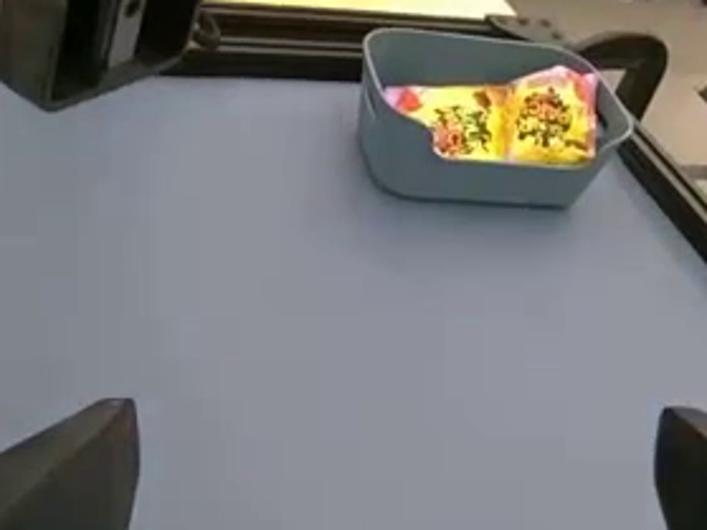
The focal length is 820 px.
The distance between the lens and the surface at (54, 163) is 43.8 centimeters.
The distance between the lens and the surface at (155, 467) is 31.2 centimeters.
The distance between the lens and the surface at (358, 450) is 34.1 centimeters.
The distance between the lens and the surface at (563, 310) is 43.9 centimeters.
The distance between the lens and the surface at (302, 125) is 52.0 centimeters.
